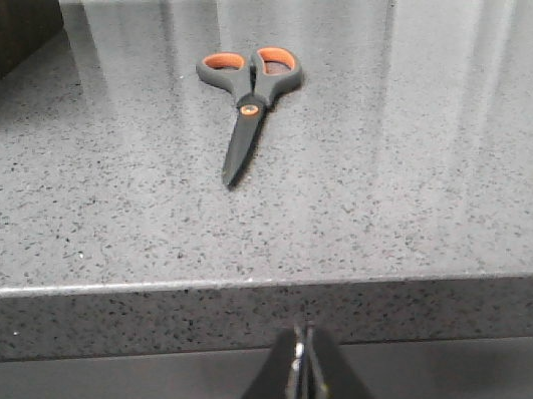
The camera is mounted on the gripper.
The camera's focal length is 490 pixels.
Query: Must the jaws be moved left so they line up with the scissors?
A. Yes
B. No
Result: A
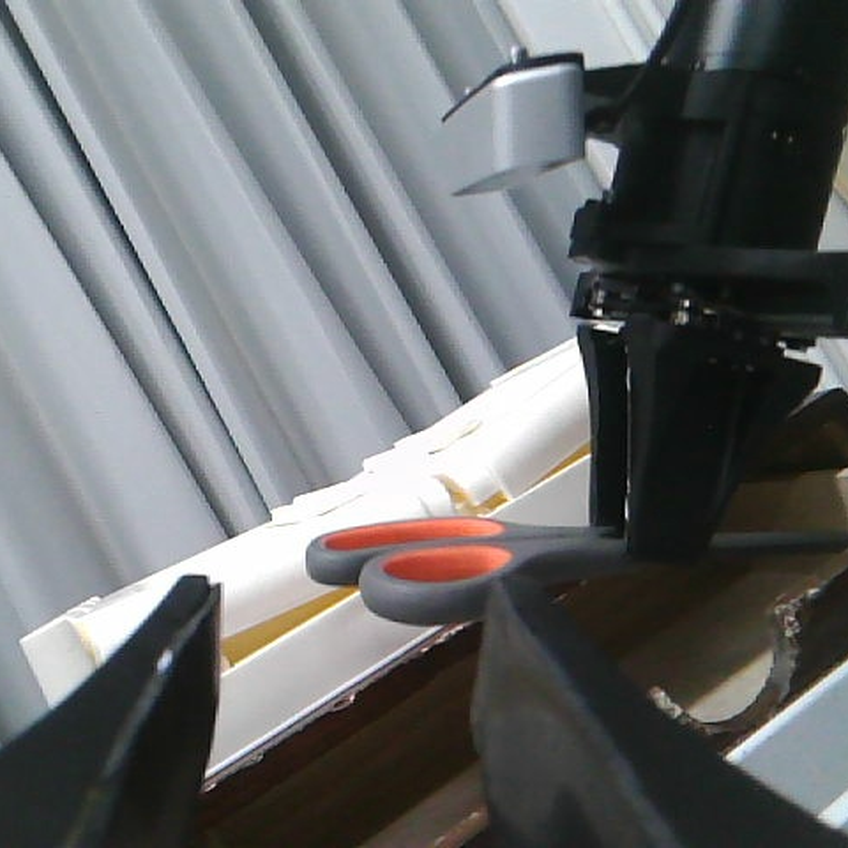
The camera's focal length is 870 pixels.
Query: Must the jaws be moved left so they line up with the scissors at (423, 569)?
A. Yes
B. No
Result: B
